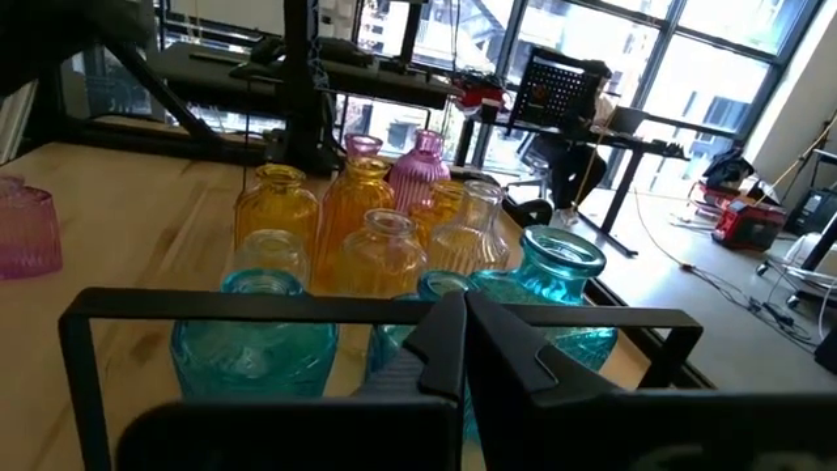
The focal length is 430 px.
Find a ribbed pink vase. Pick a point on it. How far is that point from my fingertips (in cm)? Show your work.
Where the fingertips would meet: at (467, 309), depth ≈ 10.9 cm
Ribbed pink vase: at (30, 237), depth ≈ 35.1 cm
Forward = object depth - fingertip depth = 35.1 - 10.9 = 24.2 cm
Right of the fingertips ≈ -34.1 cm
Down from the fingertips ≈ -1.8 cm
Straight-line distance = √(forward² + right² + down²) = √(24.2² + (-34.1)² + (-1.8)²) = 41.9 cm
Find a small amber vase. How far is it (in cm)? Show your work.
Location: (277, 204)
Edge pixels: (237, 204), (318, 210)
Apparent span = √((318 - 237)² + (210 - 204)²) = 81 px
Real span ≈ 5.9 cm
Depth = focal length × real span / apparent span = 430 × 5.9 / 81 = 31.3 cm
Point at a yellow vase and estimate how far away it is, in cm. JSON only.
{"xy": [442, 190], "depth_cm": 36.4}
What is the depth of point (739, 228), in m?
3.831
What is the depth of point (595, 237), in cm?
339.2
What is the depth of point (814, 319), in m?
2.772
